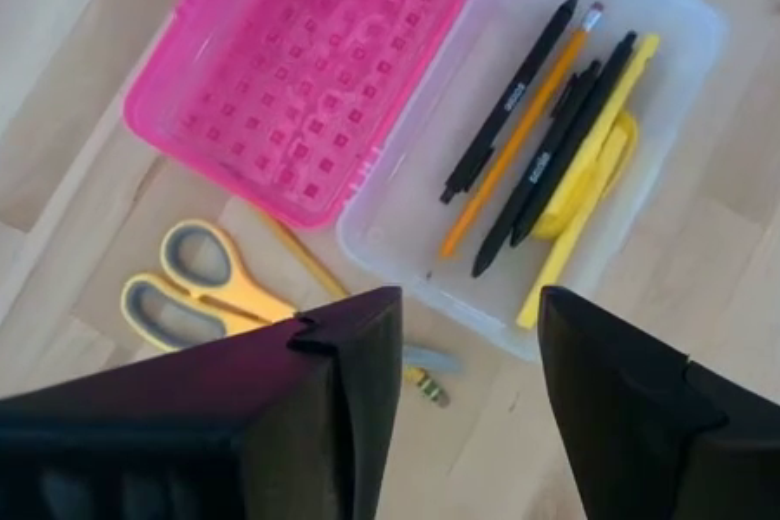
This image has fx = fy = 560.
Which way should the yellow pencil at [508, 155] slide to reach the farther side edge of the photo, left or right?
Left

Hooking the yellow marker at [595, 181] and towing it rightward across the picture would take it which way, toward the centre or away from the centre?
Away from the centre

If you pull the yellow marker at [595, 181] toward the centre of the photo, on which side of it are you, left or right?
Left

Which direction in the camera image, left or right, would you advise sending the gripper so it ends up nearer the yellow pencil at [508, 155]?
Right

